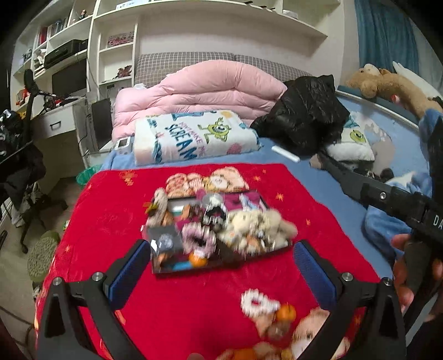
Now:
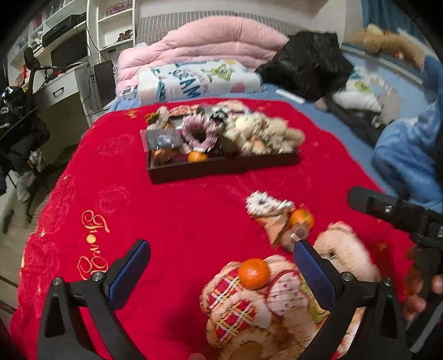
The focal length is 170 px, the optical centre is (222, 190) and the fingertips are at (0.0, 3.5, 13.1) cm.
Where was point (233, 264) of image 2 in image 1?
[229, 351]
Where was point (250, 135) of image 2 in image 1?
[247, 233]
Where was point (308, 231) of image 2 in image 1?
[290, 325]
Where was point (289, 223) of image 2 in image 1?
[275, 318]
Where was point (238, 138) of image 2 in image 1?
[235, 241]
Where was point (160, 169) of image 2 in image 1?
[164, 273]
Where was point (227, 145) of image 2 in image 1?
[225, 252]
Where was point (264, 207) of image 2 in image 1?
[255, 309]
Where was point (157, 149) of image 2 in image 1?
[160, 253]
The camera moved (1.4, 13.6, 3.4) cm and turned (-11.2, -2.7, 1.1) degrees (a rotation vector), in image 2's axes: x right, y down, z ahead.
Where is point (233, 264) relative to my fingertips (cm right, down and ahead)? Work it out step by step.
In image 1: (229, 351)
Lens distortion: too large to triangulate
Depth ≈ 20.4 cm
Right of the camera ≈ 1.4 cm
Down from the camera ≈ 9.6 cm
From the fingertips = (right, down, depth) − fingertips = (1.4, 9.6, 20.4) − (0.0, 3.5, 13.1) = (1.4, 6.1, 7.3) cm
Between the fingers? no
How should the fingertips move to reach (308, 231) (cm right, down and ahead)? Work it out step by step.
In image 1: (290, 325)
Lens distortion: too large to triangulate
Depth ≈ 20.9 cm
Right of the camera ≈ 11.9 cm
Down from the camera ≈ 5.7 cm
From the fingertips = (right, down, depth) − fingertips = (11.9, 5.7, 20.9) − (0.0, 3.5, 13.1) = (11.9, 2.2, 7.8) cm
Between the fingers? no
